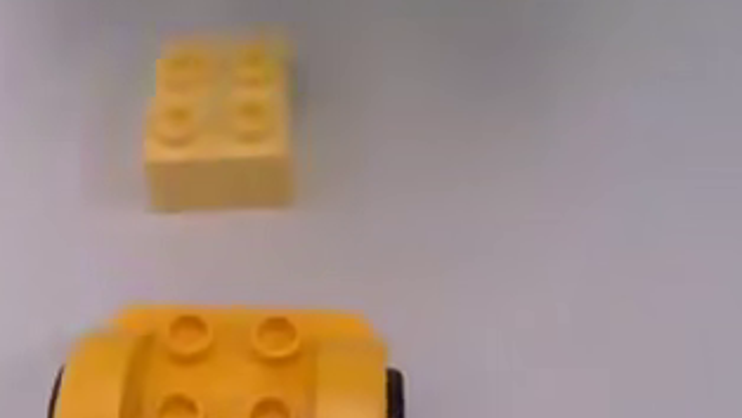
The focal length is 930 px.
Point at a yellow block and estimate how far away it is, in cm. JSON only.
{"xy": [220, 128], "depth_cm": 20.2}
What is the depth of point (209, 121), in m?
0.20
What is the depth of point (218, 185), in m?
0.20
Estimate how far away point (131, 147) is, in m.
0.23
